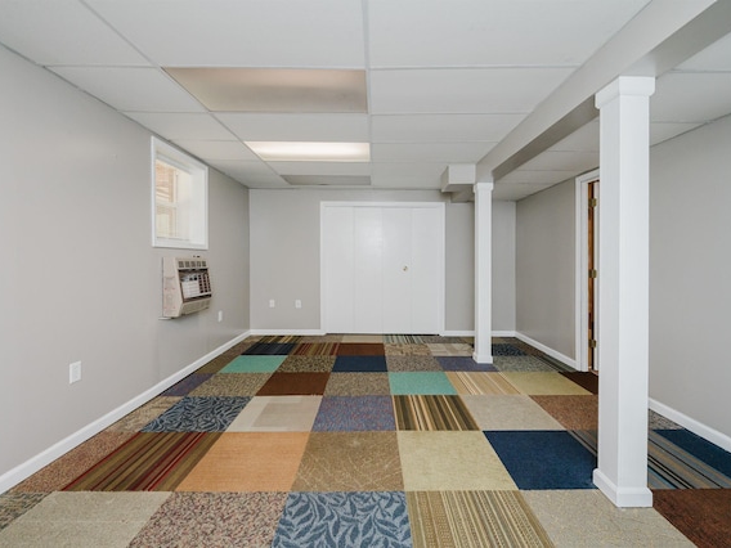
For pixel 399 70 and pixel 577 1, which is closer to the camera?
pixel 577 1

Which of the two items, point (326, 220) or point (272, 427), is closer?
point (272, 427)

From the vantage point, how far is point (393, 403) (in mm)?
2998

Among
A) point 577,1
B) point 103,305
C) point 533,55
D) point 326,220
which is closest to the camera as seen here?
point 577,1

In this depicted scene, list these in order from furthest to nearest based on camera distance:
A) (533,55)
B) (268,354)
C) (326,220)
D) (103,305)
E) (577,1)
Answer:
(326,220), (268,354), (103,305), (533,55), (577,1)

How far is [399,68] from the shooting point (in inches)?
81.9

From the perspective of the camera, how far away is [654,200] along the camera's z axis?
9.87 ft

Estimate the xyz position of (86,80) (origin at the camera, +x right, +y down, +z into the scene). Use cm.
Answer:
(-176, -122, 218)

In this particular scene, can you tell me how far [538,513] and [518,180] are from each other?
3.64m

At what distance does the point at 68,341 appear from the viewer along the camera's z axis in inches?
87.0

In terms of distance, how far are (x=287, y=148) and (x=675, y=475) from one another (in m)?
3.87

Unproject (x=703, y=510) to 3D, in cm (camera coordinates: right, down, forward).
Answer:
(163, 114, 178)

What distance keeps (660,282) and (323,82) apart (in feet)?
9.93

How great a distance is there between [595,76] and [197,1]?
201 centimetres

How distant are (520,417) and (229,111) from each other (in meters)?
3.22

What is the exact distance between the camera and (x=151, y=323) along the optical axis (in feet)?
9.98

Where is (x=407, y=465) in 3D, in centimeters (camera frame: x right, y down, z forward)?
(24, 112, 209)

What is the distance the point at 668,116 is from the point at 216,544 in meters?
3.55

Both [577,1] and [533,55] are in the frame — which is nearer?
[577,1]

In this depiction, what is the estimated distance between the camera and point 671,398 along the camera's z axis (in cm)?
284

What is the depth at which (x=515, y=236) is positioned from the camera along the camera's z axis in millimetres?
5716

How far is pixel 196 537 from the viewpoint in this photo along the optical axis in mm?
1532

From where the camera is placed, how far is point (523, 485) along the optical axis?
1.93 m
